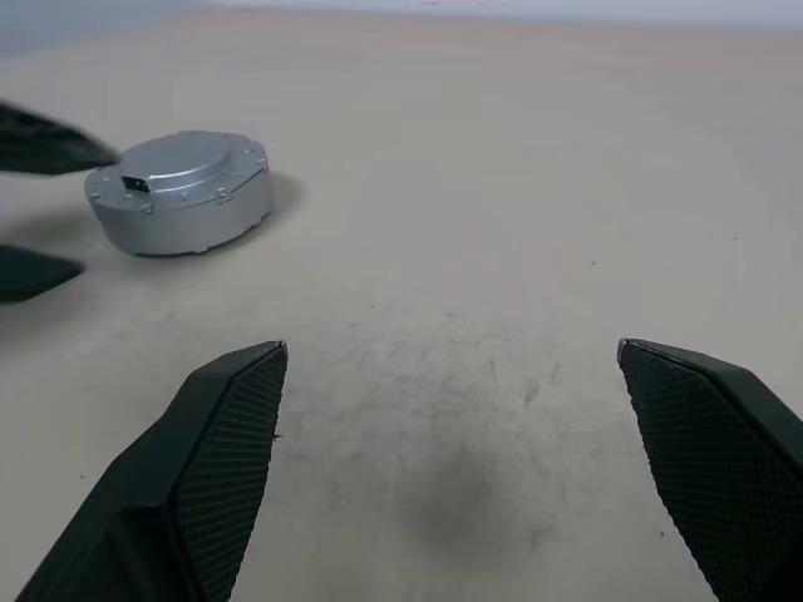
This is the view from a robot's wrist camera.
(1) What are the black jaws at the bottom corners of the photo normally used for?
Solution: Gripping and holding objects
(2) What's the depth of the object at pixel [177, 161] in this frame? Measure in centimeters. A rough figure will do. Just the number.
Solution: 24
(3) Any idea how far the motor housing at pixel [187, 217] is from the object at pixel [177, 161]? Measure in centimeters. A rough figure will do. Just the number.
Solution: 3
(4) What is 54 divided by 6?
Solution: 54 divided by 6 is 9.
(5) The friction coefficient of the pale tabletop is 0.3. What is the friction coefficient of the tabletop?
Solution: The tabletop's friction coefficient is 0.3.
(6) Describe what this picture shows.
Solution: A round silver metal part sits on a pale, scuffed surface, with dark gripper fingers reaching in from the left and two black gripper jaws at the bottom corners.
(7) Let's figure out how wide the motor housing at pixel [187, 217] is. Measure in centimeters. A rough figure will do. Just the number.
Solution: 8
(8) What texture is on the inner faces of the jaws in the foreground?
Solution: They are covered in a fine, ridged grid-like texture.
